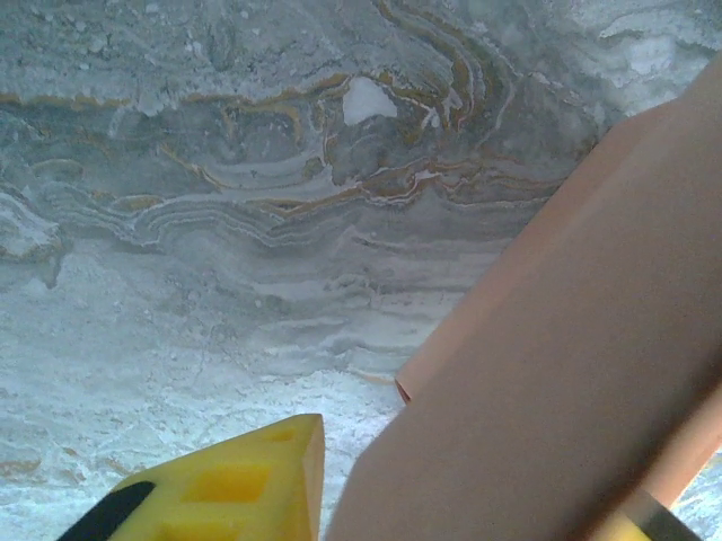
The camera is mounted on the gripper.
- camera-to-spot at pixel <417, 352> distance: 19 cm.
- the spot at pixel <421, 28> farther than the spot at pixel <579, 504> by: 12 cm.
- the spot at pixel <221, 475> vs the spot at pixel <151, 241> closest: The spot at pixel <221, 475>.
- the spot at pixel <401, 284> depth: 18 cm.
- the spot at pixel <99, 18> camera distance: 15 cm.
- point-to-point distance the spot at pixel <401, 284>–the spot at pixel <417, 352>: 3 cm.
